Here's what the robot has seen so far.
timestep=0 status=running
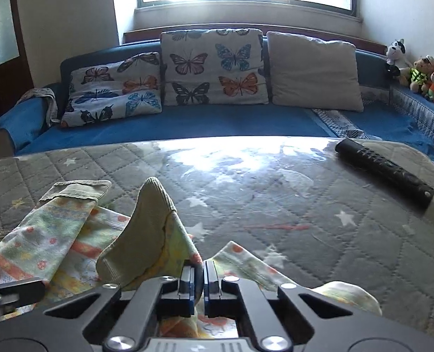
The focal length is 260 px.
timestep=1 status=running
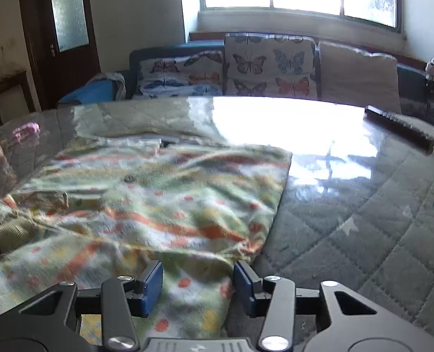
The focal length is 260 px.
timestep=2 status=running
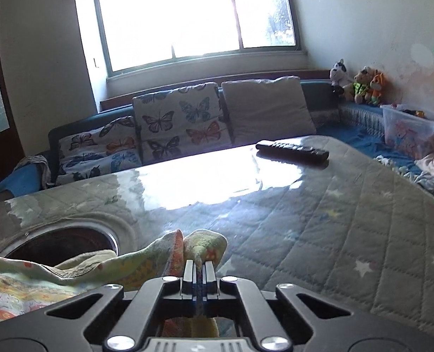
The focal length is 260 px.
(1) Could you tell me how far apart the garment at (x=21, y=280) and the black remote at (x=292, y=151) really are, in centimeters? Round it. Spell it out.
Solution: Fifty centimetres.
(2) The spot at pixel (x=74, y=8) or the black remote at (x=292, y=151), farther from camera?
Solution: The spot at pixel (x=74, y=8).
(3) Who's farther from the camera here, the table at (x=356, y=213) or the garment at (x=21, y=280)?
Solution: The table.
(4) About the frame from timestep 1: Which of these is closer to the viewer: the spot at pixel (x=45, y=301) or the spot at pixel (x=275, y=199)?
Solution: The spot at pixel (x=45, y=301).
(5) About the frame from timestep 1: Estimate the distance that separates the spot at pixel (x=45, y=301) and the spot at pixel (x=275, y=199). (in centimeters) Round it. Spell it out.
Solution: Twenty centimetres.
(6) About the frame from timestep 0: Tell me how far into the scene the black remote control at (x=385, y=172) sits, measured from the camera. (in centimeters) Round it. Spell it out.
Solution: Thirty centimetres.
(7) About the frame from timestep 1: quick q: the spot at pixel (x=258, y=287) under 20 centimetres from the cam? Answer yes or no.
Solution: Yes.
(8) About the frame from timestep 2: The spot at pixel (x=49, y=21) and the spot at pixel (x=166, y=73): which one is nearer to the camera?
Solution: The spot at pixel (x=49, y=21).
